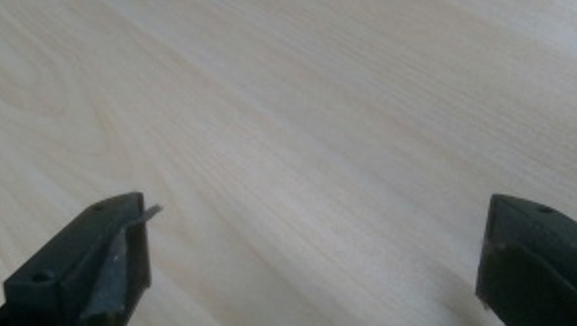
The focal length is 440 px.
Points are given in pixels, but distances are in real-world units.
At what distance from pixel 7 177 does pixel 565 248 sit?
6.77 inches

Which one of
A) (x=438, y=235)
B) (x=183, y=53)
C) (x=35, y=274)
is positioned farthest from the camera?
(x=183, y=53)

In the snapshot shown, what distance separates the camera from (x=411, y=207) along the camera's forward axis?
134 millimetres

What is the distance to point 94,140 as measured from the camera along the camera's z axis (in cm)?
16.2

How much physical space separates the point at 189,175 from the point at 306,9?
8.6 cm

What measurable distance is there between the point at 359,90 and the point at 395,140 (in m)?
0.025

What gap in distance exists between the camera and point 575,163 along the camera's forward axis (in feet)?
0.442

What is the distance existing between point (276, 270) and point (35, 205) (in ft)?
0.293

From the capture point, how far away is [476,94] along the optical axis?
15.2 cm

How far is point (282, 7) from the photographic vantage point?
0.186 metres

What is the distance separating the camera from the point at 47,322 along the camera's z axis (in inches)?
2.38

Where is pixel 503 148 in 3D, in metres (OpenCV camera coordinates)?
(0.067, -0.004, 0.140)

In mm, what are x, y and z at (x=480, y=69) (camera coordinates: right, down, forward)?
(67, -32, 157)

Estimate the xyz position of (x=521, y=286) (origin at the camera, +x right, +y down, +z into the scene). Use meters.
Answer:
(0.043, 0.023, 0.081)

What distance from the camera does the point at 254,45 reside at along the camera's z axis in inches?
6.96

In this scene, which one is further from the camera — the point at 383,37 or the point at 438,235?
the point at 383,37

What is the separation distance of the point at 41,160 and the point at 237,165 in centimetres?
7.5

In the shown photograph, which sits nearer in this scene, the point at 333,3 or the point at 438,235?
the point at 438,235

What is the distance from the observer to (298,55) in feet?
0.562

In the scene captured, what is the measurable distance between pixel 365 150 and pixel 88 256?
98mm

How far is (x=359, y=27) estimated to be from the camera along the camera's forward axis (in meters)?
0.175

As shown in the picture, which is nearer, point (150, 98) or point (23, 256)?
point (23, 256)

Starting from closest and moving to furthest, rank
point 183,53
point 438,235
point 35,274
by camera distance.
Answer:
point 35,274 → point 438,235 → point 183,53
